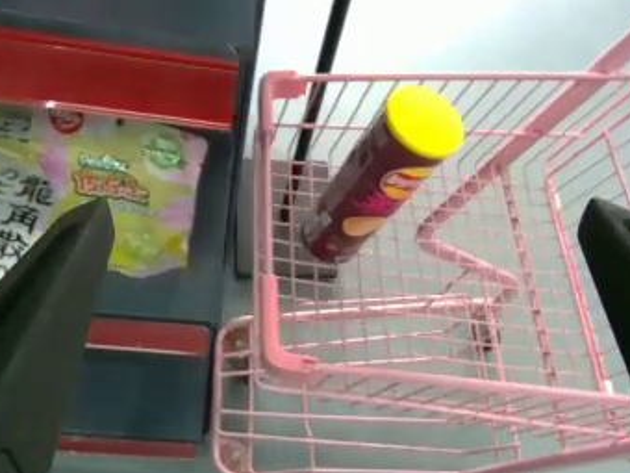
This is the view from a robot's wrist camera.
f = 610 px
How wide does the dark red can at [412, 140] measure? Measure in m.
Somewhere near 0.064 m.

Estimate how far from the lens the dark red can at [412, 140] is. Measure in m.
Somewhere near 0.483 m.

